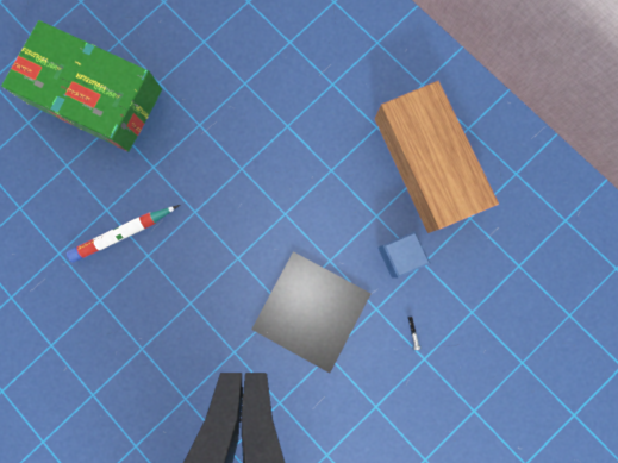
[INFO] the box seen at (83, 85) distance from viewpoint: 325 mm.
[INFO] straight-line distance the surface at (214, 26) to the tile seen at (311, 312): 245 mm.
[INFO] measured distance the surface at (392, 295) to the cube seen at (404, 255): 39 mm.
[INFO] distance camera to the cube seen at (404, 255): 327 mm.
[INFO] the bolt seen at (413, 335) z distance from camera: 341 mm.
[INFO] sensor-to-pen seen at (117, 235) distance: 339 mm.
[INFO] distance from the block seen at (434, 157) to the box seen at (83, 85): 261 mm.
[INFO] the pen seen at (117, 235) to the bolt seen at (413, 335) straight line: 235 mm.
